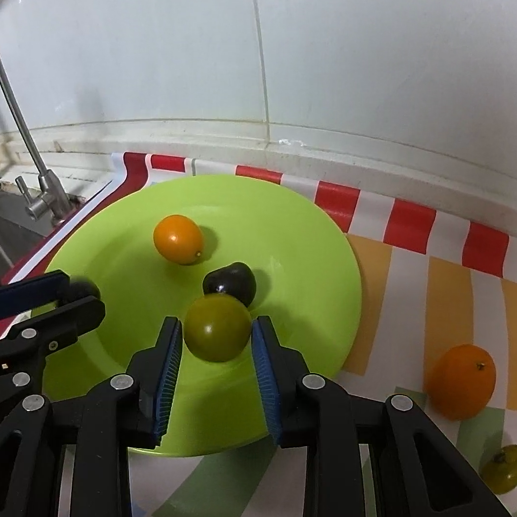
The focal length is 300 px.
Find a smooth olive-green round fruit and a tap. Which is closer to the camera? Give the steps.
Smooth olive-green round fruit: at (216, 328), depth ≈ 11.4 cm
Tap: at (53, 198), depth ≈ 29.8 cm
Comparison: 11.4 < 29.8
Closer to the camera: smooth olive-green round fruit
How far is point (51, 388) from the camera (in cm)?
13.7
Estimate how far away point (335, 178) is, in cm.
22.5
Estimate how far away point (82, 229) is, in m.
0.237
